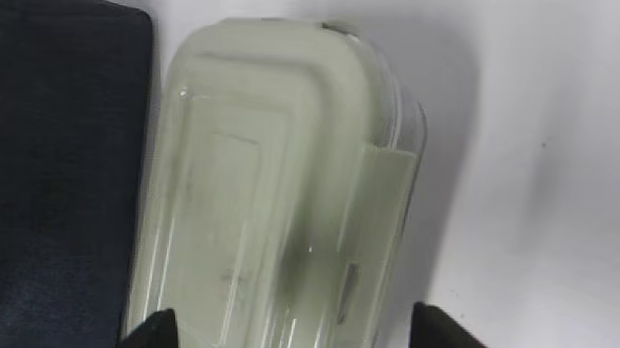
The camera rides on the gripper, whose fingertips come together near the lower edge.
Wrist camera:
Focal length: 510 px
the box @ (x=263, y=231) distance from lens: 16.4 centimeters
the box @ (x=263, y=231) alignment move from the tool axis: left 0.8 centimeters; up 0.6 centimeters
